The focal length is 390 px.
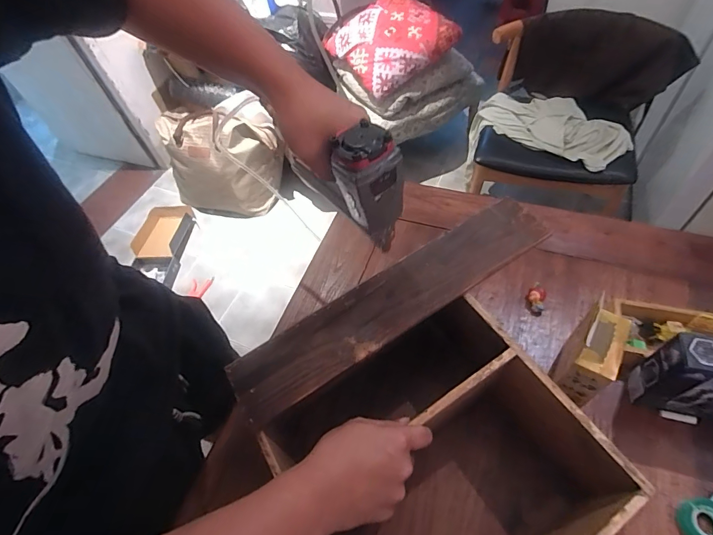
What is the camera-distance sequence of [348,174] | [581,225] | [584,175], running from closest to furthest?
[348,174] → [581,225] → [584,175]

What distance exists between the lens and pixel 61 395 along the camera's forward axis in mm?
310

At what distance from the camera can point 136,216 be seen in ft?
6.57

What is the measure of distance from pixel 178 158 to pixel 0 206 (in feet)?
5.59

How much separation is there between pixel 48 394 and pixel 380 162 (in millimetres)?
326

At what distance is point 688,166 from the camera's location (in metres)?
1.46

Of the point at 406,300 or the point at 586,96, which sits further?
the point at 586,96

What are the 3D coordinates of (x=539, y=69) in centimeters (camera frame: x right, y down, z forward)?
(67.4, -73.0, 139.9)

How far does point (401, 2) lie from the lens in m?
1.52

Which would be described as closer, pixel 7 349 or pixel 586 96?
pixel 7 349

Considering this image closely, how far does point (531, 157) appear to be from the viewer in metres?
1.29

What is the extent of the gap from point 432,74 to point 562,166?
642 mm

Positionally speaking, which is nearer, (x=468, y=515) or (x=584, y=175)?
(x=468, y=515)

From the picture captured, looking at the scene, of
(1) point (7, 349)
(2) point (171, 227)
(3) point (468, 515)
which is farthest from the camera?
(2) point (171, 227)

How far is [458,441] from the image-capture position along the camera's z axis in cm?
54.4

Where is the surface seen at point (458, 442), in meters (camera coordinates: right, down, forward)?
(0.142, 0.242, 0.543)

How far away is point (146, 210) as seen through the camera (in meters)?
2.04

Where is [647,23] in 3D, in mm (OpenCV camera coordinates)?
(882, -738, 1145)

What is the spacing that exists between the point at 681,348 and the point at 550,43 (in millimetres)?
1312

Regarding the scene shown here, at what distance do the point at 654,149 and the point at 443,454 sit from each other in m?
1.65

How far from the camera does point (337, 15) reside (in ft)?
5.81

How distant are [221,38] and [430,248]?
0.34 m

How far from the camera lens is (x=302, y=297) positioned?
0.72m
